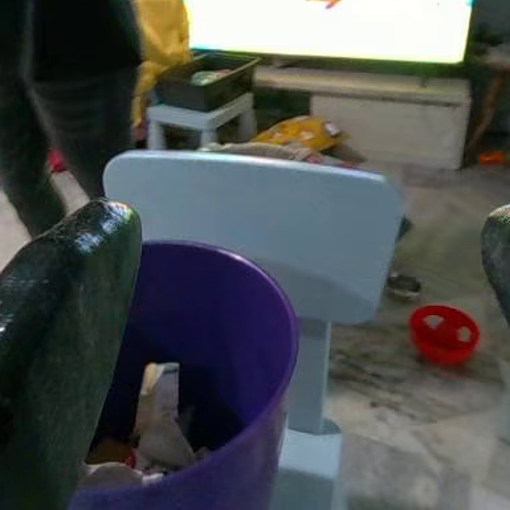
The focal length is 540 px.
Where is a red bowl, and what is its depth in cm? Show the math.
Location: (444, 331)
Edge pixels: (411, 336), (480, 336)
Size in pixels = 480 − 411 = 69 px
Real size ≈ 14.3 cm
Distance from the camera = focal length × real size / size in pixels = 540 × 14.3 / 69 = 111.9 cm
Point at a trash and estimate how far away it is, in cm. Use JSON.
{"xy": [153, 425], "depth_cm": 56.5}
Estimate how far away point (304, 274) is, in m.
0.641
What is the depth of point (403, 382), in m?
1.130
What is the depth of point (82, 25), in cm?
86.7
